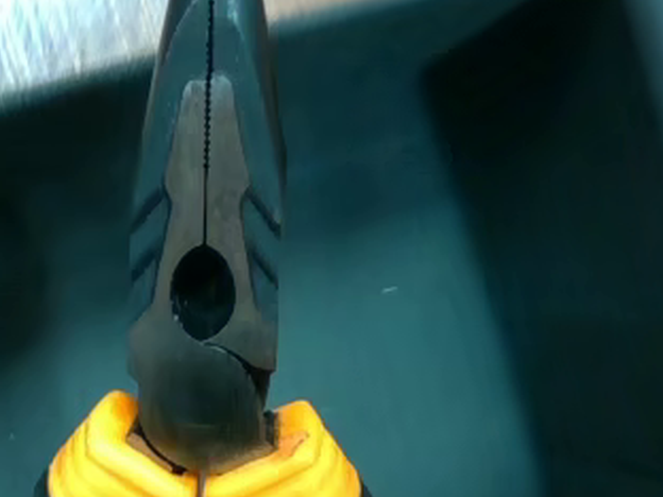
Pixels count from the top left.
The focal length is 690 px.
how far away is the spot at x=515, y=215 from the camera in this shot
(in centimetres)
approximately 18.7cm
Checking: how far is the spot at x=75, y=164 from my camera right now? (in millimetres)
approximately 163mm
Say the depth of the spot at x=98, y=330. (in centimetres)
approximately 17.5cm
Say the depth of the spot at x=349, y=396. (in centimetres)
approximately 19.9cm
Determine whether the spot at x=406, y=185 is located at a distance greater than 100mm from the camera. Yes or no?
yes
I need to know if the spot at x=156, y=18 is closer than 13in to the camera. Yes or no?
yes
